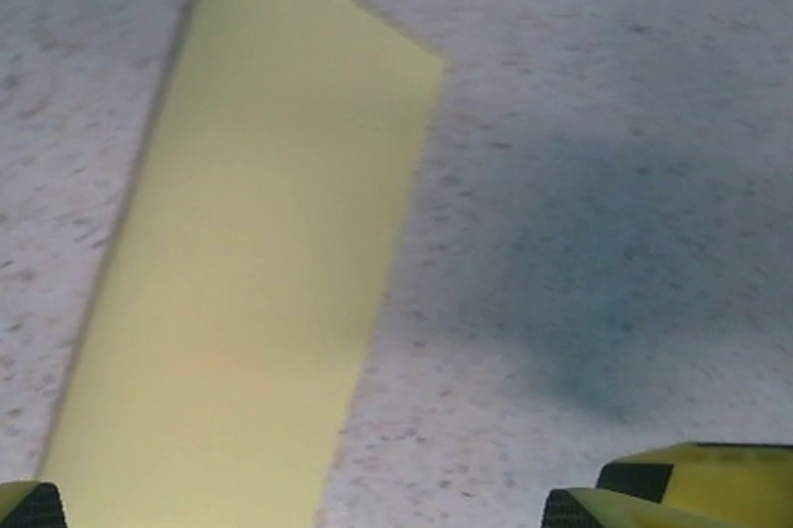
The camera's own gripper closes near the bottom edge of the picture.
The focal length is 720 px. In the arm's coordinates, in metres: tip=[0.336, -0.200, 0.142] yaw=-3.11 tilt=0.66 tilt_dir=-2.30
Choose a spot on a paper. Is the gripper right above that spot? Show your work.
Paper: at (258, 276)
Going straight down, the gripper lands at: (93, 365)
Error right in the image: about 0.052 m
Error up in the image: about 0.025 m
Image right, in the arm's axes = (cos(yaw), sin(yaw)) = (cos(-3.11), sin(-3.11)) = (-1.000, -0.032)
Image up, in the arm's axes = (-sin(yaw), cos(yaw)) = (0.032, -1.000)
Move = error right * image right + error up * image up = 0.052 * (-1.000, -0.032) + 0.025 * (0.032, -1.000) = (-0.051, -0.027) m
Goal = tip + move = (0.336, -0.200) + (-0.051, -0.027) = (0.285, -0.227) m
Distance to move = sqrt((-0.051)^2 + (-0.027)^2) = 0.058 m
Lined up (within 0.02 m)? 0.058 >= 0.02, so no
